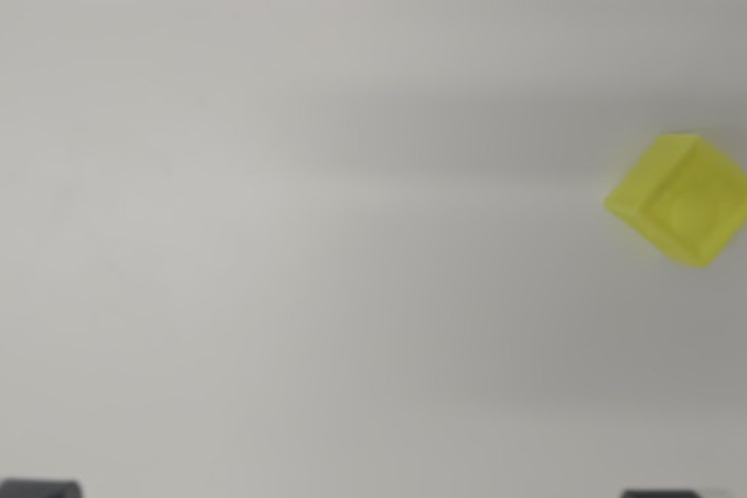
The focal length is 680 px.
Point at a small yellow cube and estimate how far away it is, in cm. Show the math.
Position in the image: (687, 198)
Edge pixels: (639, 159), (731, 236)
Size in pixels = sqrt((731 - 639)^2 + (236 - 159)^2) = 120 px
True size: about 7.0 cm
Depth = focal length * true size / size in pixels = 680 * 7.0 / 120 = 39.7 cm
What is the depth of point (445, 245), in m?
0.439
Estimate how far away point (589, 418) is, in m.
0.464
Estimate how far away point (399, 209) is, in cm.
43.4
